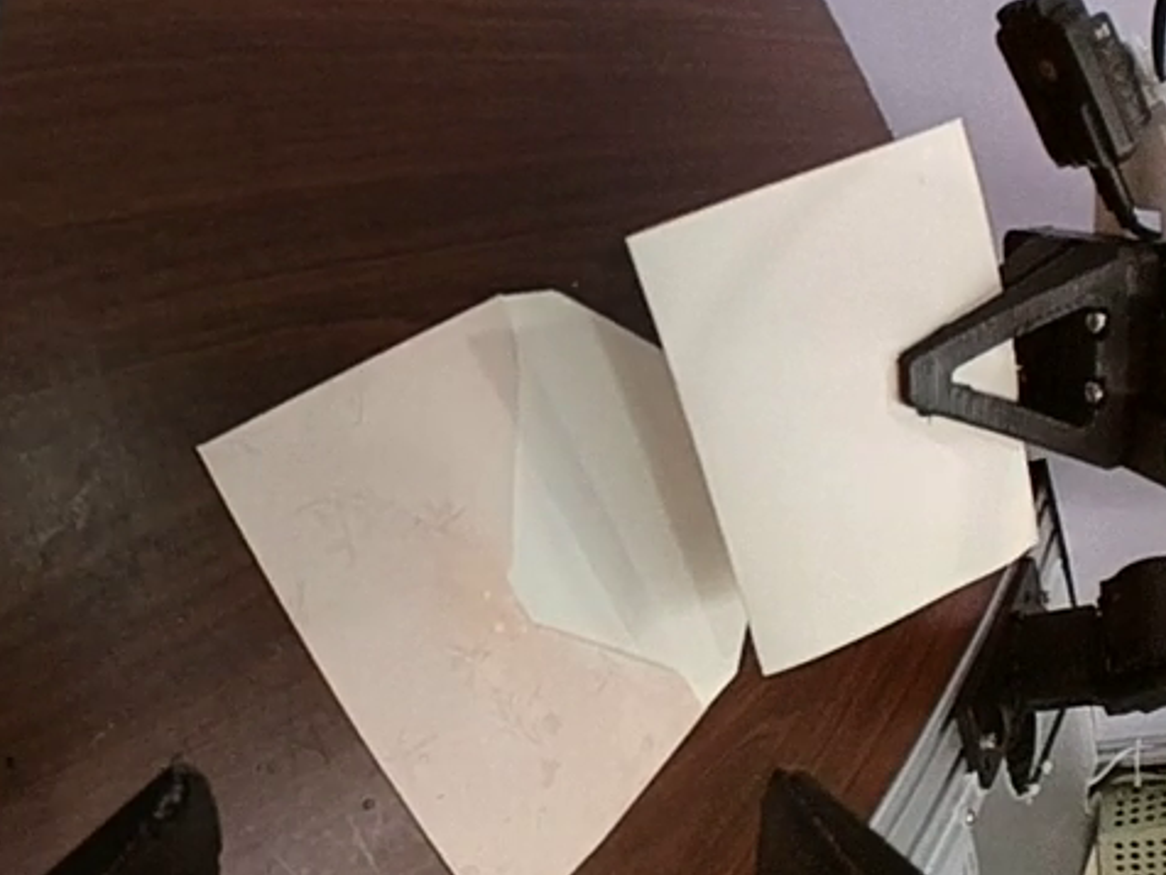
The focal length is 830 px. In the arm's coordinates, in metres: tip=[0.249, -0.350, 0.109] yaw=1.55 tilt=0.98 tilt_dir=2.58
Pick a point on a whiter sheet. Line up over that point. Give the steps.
Whiter sheet: pixel (792, 290)
Where the gripper would land: (213, 750)
Error right in the picture ≈ 0.111 m
Error up in the picture ≈ 0.114 m
Picture right, in the arm's axes = (cos(yaw), sin(yaw)) = (cos(1.55), sin(1.55)) = (0.021, 1.000)
Picture up, in the arm's axes = (-sin(yaw), cos(yaw)) = (-1.000, 0.021)
Move = error right × picture right + error up × picture up = 0.111 × (0.021, 1.000) + 0.114 × (-1.000, 0.021) = (-0.112, 0.113) m
New position = tip + move = (0.249, -0.350) + (-0.112, 0.113) = (0.137, -0.237) m
Length of the move = √((-0.112)² + 0.113²) = 0.159 m
Lined up already (within 0.02 m)? 0.159 ≥ 0.02, so no
